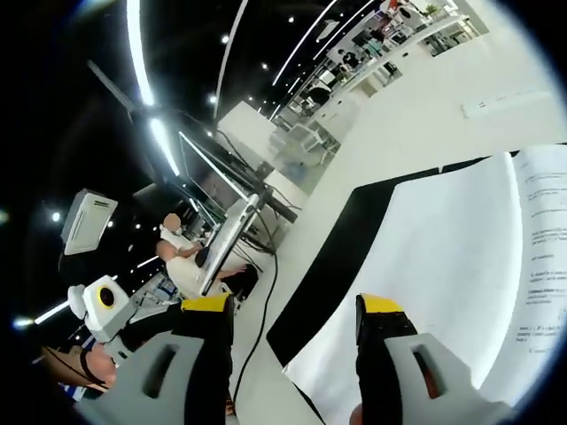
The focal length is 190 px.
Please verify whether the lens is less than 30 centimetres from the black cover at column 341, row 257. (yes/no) yes
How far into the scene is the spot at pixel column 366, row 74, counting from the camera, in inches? 66.8 inches
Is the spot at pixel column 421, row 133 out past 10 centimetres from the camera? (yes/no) yes
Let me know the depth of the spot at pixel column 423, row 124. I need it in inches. 10.3 inches
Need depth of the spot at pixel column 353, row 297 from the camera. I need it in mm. 191 millimetres
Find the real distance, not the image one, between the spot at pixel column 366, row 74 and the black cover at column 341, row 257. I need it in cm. 248.3 centimetres
